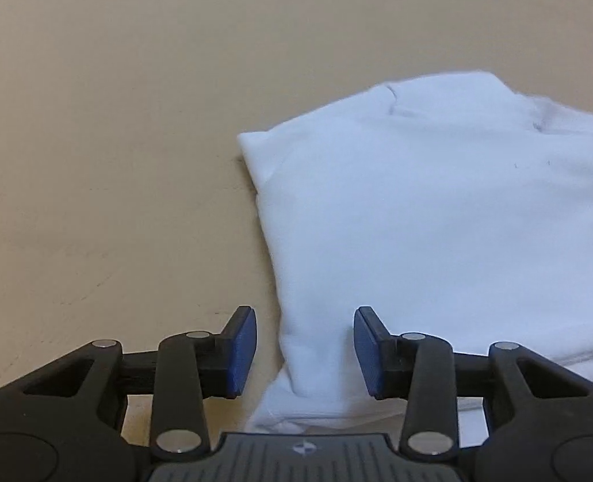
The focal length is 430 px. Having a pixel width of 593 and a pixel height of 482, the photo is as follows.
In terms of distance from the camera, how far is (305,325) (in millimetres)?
187

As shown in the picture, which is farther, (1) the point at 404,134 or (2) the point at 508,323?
(1) the point at 404,134

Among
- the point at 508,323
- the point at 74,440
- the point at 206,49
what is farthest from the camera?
the point at 206,49

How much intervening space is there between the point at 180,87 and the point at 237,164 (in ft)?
0.293

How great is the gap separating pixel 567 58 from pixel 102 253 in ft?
1.484

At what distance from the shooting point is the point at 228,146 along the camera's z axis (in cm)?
26.4

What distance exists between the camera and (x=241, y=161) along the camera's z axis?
0.258m

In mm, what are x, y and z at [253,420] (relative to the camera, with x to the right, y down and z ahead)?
(-18, 73, 164)

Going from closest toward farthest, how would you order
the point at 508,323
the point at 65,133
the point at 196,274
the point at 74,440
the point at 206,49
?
the point at 74,440, the point at 508,323, the point at 196,274, the point at 65,133, the point at 206,49

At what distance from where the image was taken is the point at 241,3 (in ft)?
1.188

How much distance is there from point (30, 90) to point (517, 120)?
380 mm

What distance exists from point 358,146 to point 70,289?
0.179 m

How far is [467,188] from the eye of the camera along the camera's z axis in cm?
22.7

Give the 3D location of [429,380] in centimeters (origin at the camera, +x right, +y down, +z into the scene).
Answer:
(2.8, 3.0, 8.5)

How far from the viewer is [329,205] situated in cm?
22.0

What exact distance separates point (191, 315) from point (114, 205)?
8.6cm

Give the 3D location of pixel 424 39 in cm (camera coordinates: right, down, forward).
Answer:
(11.3, -17.8, 34.1)

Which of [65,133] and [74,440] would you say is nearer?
[74,440]

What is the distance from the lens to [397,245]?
21.1 cm

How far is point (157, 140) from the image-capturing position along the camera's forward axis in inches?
10.46

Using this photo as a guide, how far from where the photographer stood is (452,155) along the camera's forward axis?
0.787 feet

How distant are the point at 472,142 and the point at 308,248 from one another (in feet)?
0.413

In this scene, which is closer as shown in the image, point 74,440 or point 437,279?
point 74,440
